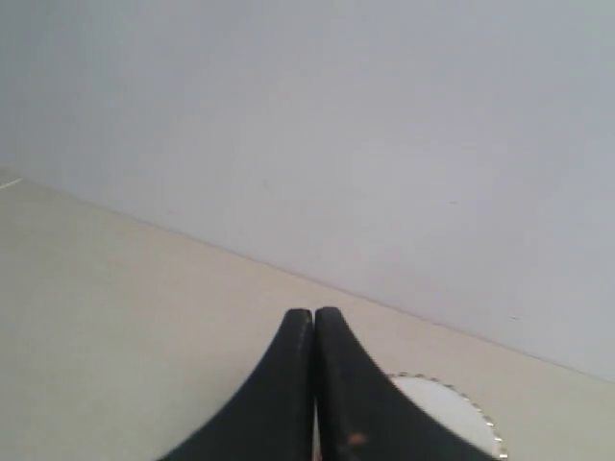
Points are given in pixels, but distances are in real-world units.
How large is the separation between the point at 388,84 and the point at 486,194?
0.158m

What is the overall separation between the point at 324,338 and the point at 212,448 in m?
0.039

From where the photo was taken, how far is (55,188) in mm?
822

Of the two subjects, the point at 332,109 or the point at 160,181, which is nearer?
the point at 332,109

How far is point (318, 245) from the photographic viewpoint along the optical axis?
0.644 metres

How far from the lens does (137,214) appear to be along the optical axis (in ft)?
2.549

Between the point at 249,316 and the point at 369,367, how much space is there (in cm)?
50.6

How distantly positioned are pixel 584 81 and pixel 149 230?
1.945 ft

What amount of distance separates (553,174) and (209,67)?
419 millimetres

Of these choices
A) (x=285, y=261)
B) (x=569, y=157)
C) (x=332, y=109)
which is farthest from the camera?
(x=285, y=261)

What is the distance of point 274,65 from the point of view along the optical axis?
1.872 ft

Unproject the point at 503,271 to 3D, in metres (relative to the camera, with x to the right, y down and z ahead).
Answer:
(0.220, 0.066, 0.532)

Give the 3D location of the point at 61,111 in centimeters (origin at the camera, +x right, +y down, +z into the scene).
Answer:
(-37.5, -15.3, 73.0)

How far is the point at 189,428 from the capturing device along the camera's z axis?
0.441m

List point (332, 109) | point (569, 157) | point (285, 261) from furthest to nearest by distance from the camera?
point (285, 261)
point (332, 109)
point (569, 157)

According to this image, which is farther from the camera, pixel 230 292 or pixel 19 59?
pixel 19 59

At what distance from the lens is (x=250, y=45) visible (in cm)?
57.4

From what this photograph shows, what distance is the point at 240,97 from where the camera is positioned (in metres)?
0.609

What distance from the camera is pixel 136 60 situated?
0.636 m

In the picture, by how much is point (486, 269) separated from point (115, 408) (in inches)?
16.29

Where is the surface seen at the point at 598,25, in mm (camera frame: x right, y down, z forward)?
(252, -161, 412)

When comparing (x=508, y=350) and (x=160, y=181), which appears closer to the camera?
(x=508, y=350)

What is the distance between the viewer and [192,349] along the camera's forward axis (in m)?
0.524
